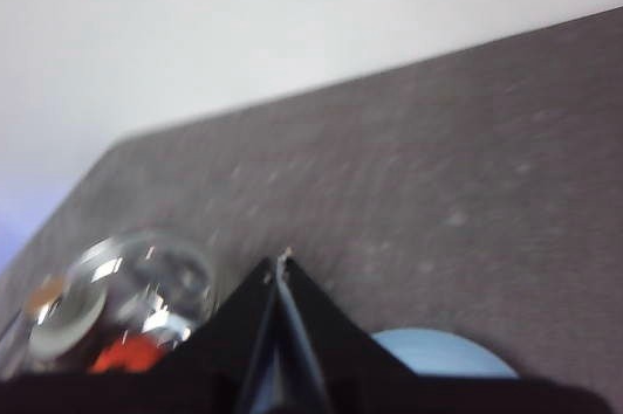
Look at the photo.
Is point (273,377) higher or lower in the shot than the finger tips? Lower
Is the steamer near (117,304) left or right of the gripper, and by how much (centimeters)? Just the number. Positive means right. -15.6
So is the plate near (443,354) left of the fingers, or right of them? right
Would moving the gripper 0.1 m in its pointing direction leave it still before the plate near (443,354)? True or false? True
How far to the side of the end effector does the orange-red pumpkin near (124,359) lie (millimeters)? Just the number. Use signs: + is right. -126
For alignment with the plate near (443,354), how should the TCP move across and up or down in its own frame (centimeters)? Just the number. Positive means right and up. 12.9, -21.1
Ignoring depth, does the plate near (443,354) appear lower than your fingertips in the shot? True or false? True
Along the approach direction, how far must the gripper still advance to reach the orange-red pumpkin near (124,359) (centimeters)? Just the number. 23.6
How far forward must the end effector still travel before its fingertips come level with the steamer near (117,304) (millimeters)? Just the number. 322
